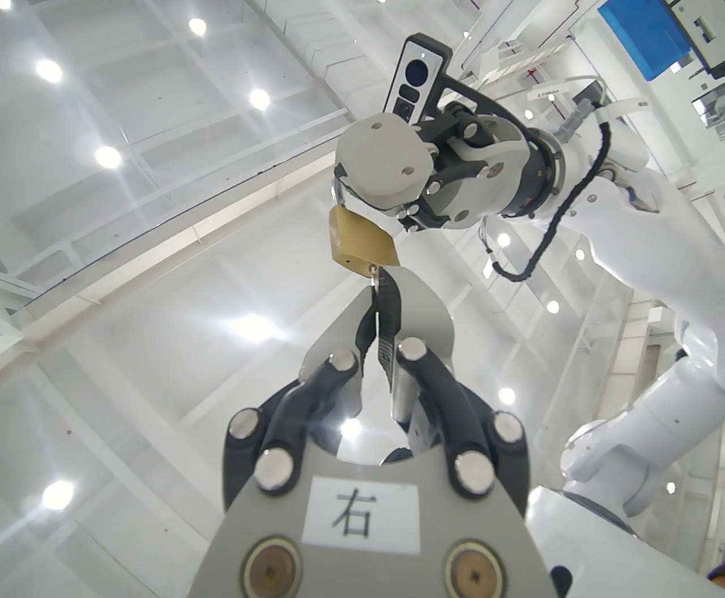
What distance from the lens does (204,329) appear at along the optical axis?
299.5 centimetres

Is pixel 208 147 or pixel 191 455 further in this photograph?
pixel 208 147

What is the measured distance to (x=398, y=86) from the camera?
0.225m

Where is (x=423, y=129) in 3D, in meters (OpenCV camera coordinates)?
(0.035, -0.089, 0.151)

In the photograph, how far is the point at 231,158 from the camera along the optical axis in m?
3.469

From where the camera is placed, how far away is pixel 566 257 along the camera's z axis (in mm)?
5119

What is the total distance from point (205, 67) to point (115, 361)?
159.24 inches

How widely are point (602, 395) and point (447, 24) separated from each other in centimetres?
785.5

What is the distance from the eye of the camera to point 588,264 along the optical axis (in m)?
5.286

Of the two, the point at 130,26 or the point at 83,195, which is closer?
the point at 83,195

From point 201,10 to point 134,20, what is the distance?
38.76 inches

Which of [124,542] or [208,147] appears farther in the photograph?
[208,147]

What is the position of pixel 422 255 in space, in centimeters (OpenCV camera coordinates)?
(90.7, -46.2, 407.6)

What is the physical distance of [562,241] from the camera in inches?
204.92

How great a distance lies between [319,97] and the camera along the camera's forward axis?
4.158 metres

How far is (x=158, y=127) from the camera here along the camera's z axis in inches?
128.36

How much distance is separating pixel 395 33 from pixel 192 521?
767.6 cm
